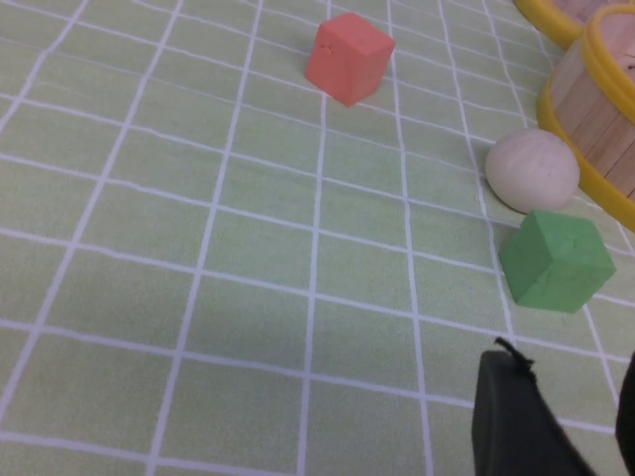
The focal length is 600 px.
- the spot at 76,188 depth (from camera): 26 centimetres.
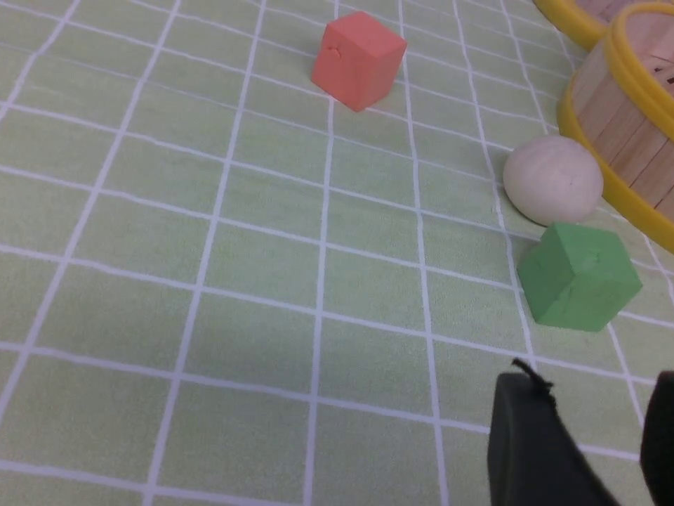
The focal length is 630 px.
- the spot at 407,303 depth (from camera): 28 centimetres.
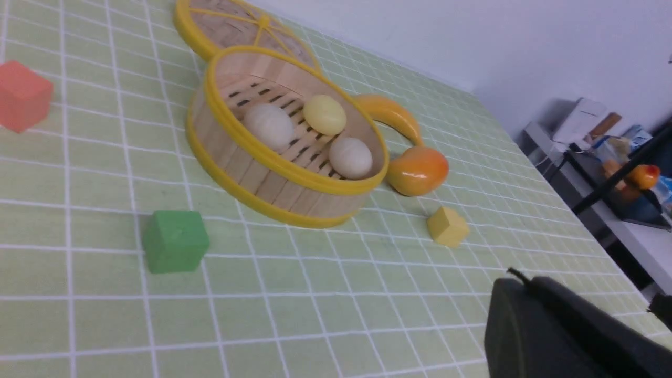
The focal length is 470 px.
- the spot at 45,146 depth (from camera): 38 centimetres.
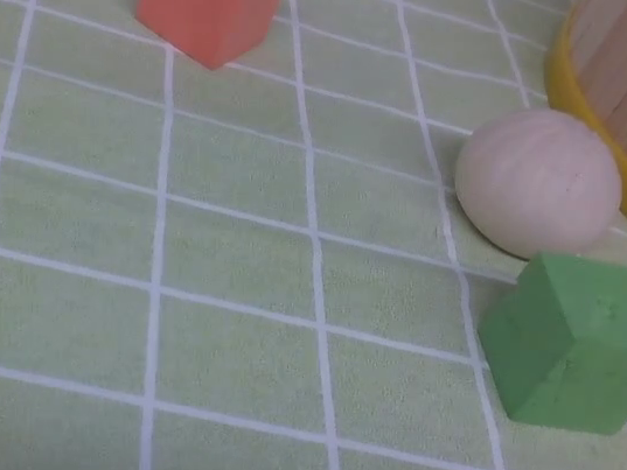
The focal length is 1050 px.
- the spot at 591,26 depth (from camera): 43 centimetres.
